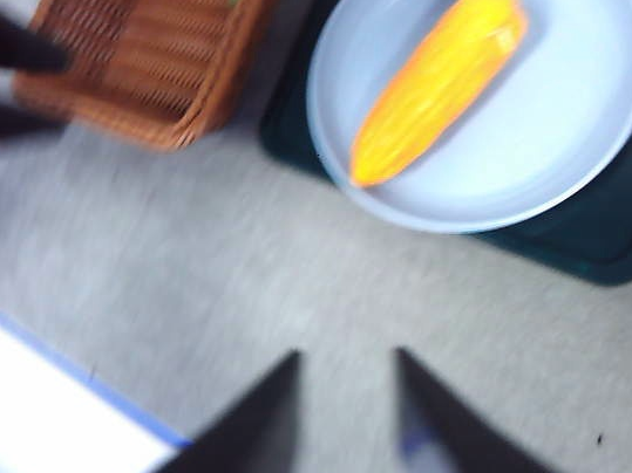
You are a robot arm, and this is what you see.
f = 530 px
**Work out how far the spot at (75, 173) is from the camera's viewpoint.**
0.460 meters, roughly.

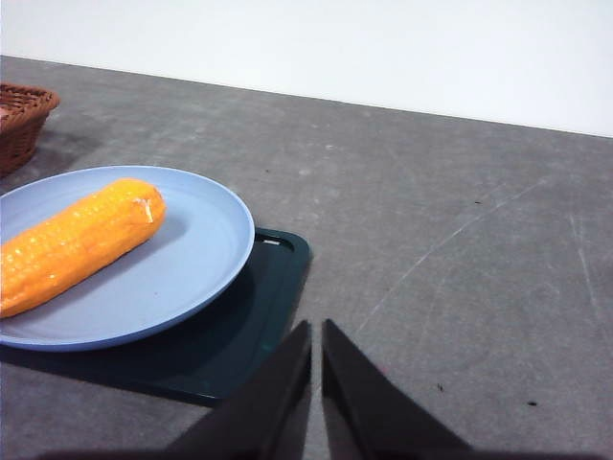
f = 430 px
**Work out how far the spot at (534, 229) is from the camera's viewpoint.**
0.419 meters, roughly.

